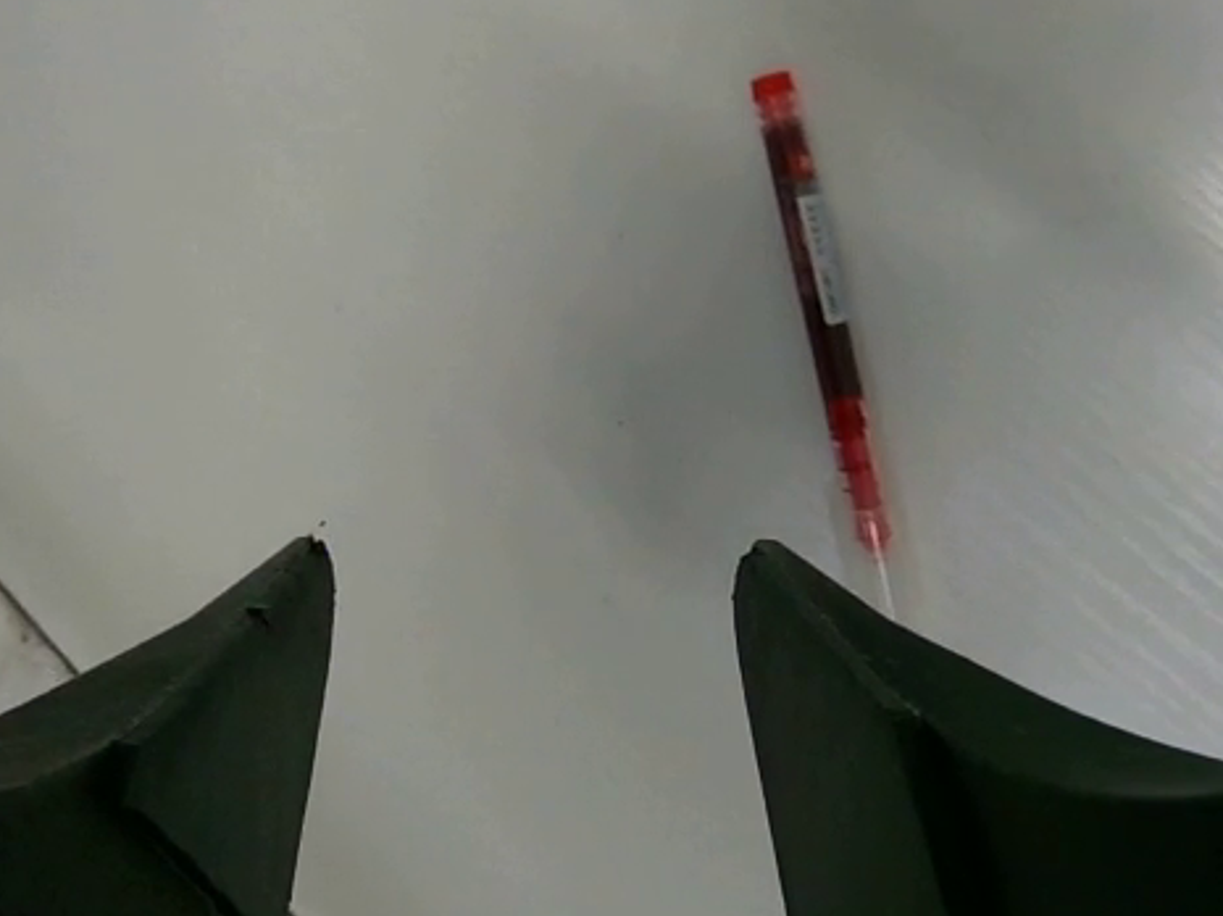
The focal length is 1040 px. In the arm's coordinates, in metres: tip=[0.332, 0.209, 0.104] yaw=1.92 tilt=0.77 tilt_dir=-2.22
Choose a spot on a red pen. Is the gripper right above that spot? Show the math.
Red pen: at (806, 217)
Where the gripper would land: (771, 400)
Gap right in the image ≈ 0.008 m
Gap up in the image ≈ 0.044 m
Image right, in the arm's axes = (cos(yaw), sin(yaw)) = (cos(1.92), sin(1.92)) = (-0.342, 0.940)
Image up, in the arm's axes = (-sin(yaw), cos(yaw)) = (-0.940, -0.342)
Move = gap right × image right + gap up × image up = 0.008 × (-0.342, 0.940) + 0.044 × (-0.940, -0.342) = (-0.044, -0.008) m
New position = tip + move = (0.332, 0.209) + (-0.044, -0.008) = (0.288, 0.201) m
Length of the move = √((-0.044)² + (-0.008)²) = 0.045 m
Lined up (within 0.02 m)? 0.045 ≥ 0.02, so no
